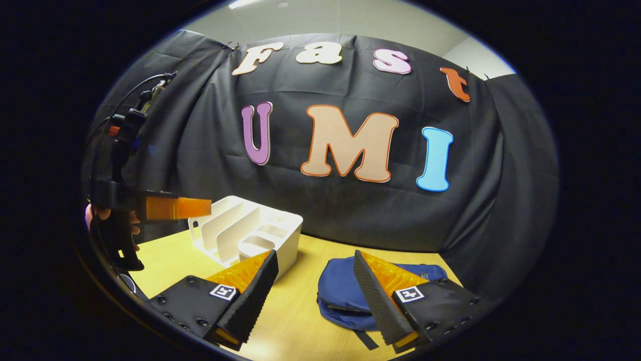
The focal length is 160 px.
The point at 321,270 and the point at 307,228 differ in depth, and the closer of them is the point at 321,270.
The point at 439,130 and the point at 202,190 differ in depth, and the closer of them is the point at 439,130.
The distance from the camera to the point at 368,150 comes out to twenty-two inches.
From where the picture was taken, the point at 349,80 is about twenty-one inches away.
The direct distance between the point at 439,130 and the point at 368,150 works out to fourteen inches.
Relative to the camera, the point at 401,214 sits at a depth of twenty-three inches.
